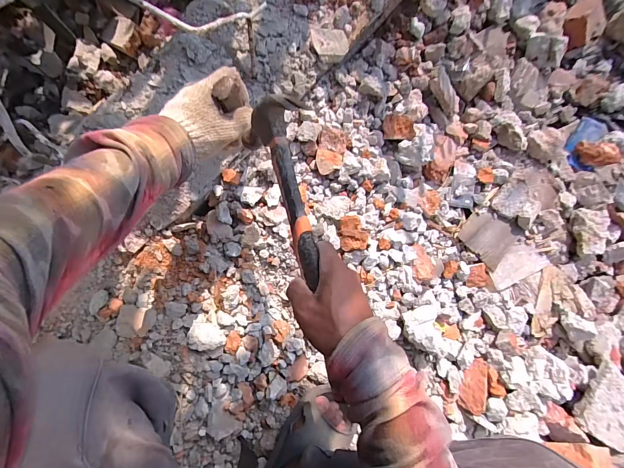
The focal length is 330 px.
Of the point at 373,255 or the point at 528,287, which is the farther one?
the point at 528,287

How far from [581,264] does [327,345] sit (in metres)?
0.67

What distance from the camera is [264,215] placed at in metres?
0.53

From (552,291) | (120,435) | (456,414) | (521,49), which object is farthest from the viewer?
(521,49)

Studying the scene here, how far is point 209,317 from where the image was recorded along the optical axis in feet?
1.67

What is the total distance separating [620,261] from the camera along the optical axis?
67.8 centimetres

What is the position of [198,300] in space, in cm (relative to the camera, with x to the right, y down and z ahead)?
(-17.8, 10.4, 51.3)

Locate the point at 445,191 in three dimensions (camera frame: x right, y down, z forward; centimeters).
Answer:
(27.0, -8.5, 66.0)

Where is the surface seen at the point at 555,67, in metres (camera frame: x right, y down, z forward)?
(0.504, -0.345, 0.678)

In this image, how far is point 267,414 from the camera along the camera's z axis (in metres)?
0.53

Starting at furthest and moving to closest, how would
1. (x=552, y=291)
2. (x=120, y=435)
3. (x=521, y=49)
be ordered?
(x=521, y=49) → (x=552, y=291) → (x=120, y=435)

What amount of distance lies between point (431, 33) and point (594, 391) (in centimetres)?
71.6

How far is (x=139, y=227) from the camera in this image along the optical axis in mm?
503

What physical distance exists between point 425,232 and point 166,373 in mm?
499

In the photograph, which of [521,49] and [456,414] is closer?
[456,414]

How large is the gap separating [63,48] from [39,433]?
1.21 meters

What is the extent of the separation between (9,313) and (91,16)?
121.1 cm

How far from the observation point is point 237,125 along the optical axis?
1.263ft

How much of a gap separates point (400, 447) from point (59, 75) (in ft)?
4.12

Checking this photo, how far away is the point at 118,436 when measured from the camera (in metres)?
0.21

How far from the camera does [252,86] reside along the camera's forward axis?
52.3 centimetres

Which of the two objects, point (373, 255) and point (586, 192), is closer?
point (373, 255)

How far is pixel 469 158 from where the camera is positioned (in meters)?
0.68
